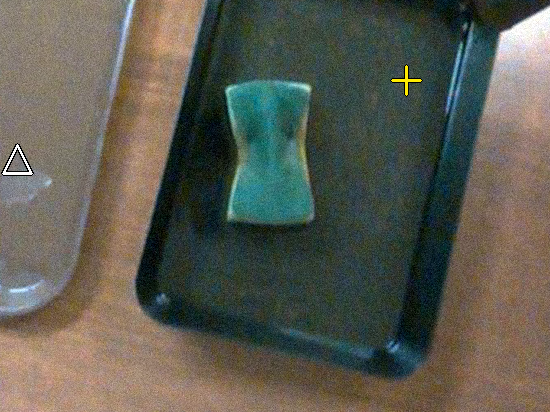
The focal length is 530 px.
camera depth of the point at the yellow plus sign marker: 38.6 cm
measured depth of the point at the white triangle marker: 35.3 cm
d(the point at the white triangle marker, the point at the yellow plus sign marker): 28.0 cm
